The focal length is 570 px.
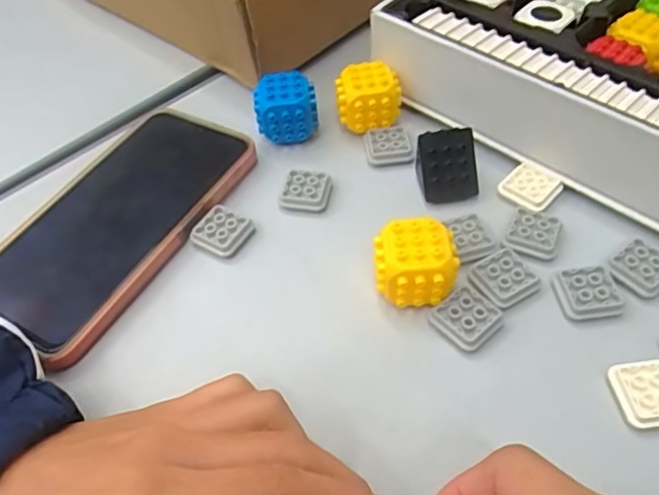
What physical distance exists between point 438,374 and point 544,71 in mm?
172

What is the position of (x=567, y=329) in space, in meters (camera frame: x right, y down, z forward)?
(0.110, 0.038, 0.263)

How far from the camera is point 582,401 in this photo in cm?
24.4

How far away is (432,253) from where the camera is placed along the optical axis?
252 millimetres

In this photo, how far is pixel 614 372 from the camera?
0.24 meters

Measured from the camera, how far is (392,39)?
34.1 cm

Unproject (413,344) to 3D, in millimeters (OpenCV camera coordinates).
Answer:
(39, 45, 265)

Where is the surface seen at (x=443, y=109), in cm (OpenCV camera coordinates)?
(6.9, -8.4, 34.3)

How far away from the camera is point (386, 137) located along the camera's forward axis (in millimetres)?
341

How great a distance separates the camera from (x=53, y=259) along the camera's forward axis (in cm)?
30.1

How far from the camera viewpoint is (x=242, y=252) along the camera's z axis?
0.30 meters

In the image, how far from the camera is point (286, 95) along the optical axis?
33.3 cm

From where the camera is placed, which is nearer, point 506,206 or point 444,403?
point 444,403

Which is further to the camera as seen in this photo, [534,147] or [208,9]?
[208,9]

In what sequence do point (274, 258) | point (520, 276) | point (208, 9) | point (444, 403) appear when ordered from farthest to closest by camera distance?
point (208, 9) > point (274, 258) > point (520, 276) > point (444, 403)

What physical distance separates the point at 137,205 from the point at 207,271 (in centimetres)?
6.1

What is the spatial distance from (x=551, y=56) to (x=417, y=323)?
166 millimetres

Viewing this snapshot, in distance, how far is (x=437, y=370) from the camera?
254 mm

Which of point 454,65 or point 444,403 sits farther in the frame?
point 454,65

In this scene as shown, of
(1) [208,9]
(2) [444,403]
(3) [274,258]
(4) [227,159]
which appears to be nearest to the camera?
(2) [444,403]

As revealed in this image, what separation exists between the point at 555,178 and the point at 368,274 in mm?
118

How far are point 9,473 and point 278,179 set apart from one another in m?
0.20

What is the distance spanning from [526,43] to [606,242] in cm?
11.9
